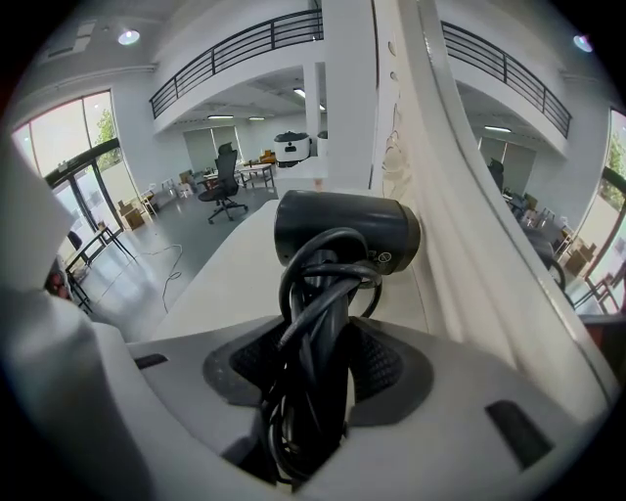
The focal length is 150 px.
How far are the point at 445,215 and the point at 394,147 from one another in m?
0.171

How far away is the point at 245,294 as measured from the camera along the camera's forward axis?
0.246 m

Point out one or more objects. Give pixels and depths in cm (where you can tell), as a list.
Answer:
- hair dryer [347,230]
- table [245,275]: 28.1 cm

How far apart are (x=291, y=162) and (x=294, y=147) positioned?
0.796 feet

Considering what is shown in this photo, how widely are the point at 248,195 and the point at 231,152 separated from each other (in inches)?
50.28

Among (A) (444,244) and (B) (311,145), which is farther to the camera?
(B) (311,145)

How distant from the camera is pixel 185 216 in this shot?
2.572 m

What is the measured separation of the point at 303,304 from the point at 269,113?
21.510 ft

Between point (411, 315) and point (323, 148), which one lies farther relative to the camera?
point (323, 148)

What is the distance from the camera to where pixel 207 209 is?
2693 millimetres

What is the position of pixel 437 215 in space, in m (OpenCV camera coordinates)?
(0.107, -0.027, 0.110)

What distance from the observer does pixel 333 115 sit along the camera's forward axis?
60.2 cm

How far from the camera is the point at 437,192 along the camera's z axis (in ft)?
0.357

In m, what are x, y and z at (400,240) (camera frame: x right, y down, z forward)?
(0.066, -0.004, 0.109)

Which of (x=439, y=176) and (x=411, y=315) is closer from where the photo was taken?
(x=439, y=176)

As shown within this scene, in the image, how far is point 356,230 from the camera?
4.25 inches

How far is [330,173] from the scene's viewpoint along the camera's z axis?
31.85 inches

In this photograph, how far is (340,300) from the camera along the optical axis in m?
0.088
